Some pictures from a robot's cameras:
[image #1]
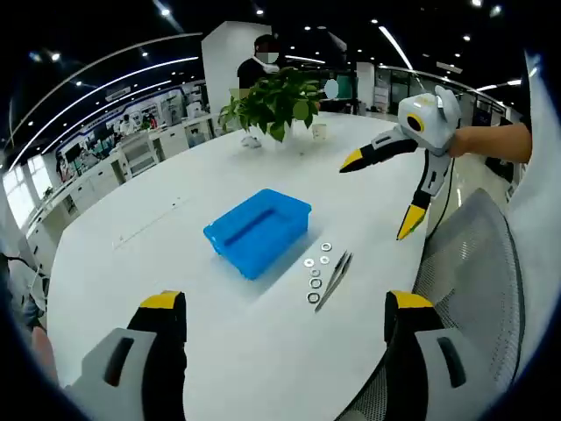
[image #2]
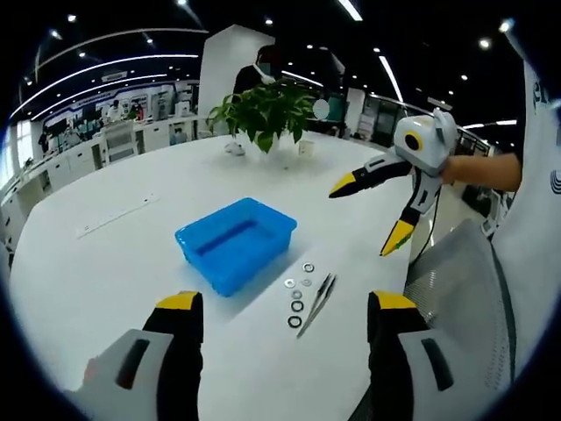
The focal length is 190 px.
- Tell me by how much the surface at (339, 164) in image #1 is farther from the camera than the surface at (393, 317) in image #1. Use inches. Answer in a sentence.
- It's 20.6 inches deeper.
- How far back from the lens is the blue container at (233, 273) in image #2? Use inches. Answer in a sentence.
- It's 8.4 inches away.
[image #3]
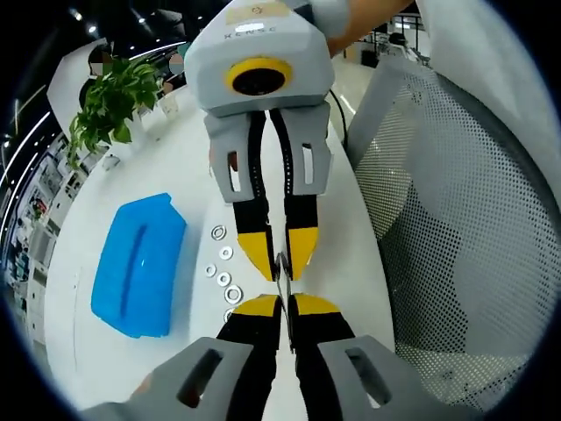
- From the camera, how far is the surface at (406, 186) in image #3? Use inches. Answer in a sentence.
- The surface at (406, 186) in image #3 sits about 7.3 inches away.
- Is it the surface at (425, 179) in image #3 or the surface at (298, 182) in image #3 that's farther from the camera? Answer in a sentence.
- The surface at (425, 179) in image #3, it's more distant.
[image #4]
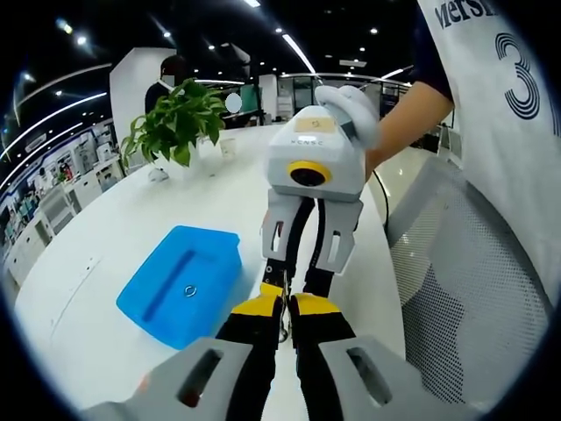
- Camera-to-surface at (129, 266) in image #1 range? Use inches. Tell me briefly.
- 11.7 inches.
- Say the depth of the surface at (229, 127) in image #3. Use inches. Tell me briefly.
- Depth: 4.3 inches.
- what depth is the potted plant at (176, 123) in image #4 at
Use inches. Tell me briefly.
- Roughly 16.0 inches from the viewpoint.
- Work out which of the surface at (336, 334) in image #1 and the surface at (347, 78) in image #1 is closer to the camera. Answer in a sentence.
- The closer one is the surface at (336, 334) in image #1.
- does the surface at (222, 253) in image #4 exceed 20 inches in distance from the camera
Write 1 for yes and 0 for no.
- 0
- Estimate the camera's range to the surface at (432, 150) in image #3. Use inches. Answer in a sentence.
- The surface at (432, 150) in image #3 sits about 5.5 inches away.
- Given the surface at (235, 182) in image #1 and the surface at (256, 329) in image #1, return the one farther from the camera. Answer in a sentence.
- The surface at (235, 182) in image #1 is the more distant one.
